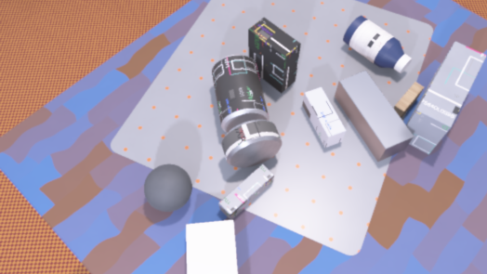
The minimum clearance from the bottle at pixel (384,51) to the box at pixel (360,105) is 43 millimeters.
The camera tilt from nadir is 28 deg.
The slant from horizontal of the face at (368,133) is 89 deg.
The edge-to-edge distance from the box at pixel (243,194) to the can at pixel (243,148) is 11 millimeters.
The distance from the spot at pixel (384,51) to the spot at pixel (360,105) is 118 millimeters.
